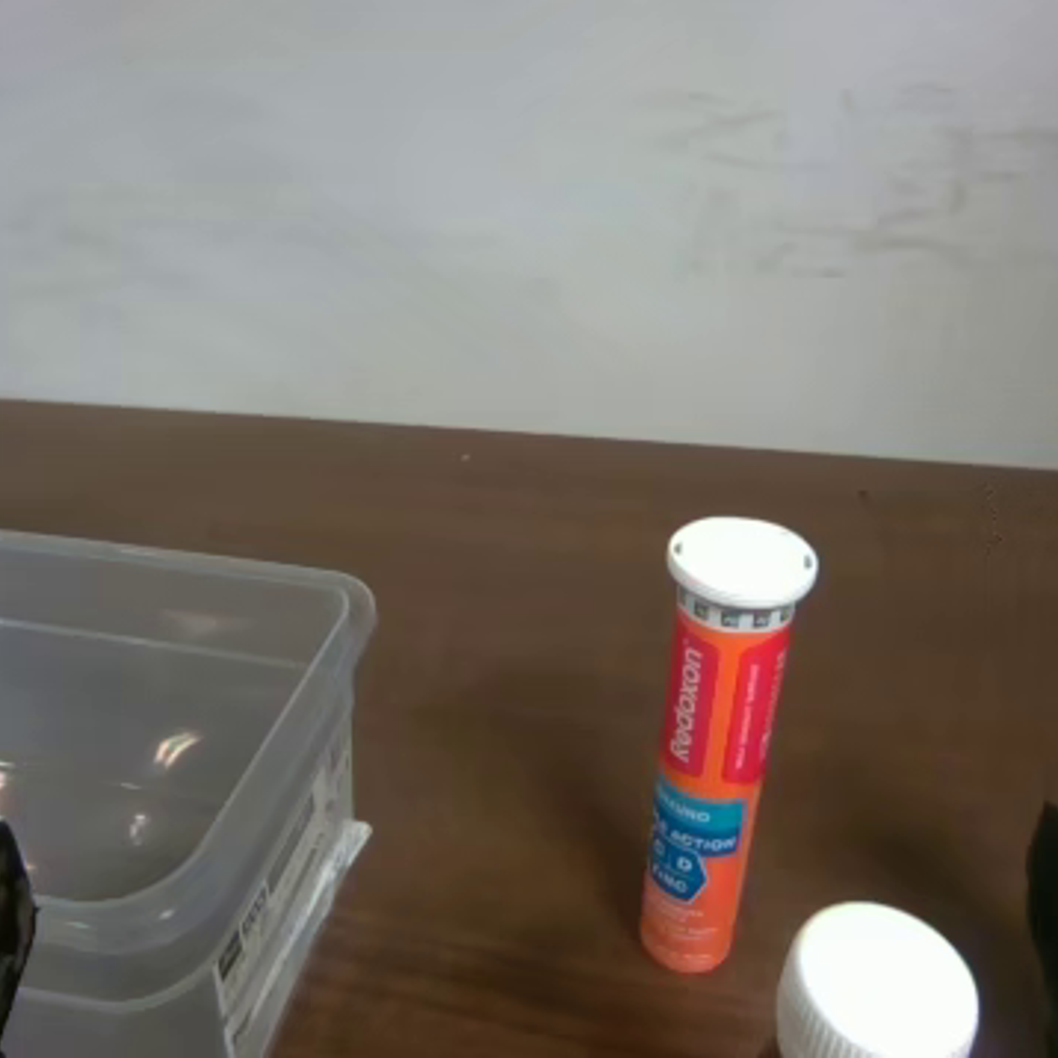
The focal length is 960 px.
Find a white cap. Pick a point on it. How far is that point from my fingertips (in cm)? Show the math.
Where the fingertips would meet: pixel (488, 875), depth ≈ 9.5 cm
White cap: pixel (876, 1000), depth ≈ 14.8 cm
Forward = object depth - fingertip depth = 14.8 - 9.5 = 5.3 cm
Right of the fingertips ≈ 6.0 cm
Down from the fingertips ≈ 4.0 cm
Distance = √(forward² + right² + down²) = √(5.3² + 6.0² + 4.0²) = 8.9 cm
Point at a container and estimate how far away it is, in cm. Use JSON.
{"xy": [746, 568], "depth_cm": 21.9}
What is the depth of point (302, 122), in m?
0.553
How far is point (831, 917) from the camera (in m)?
0.162
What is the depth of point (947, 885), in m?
0.307
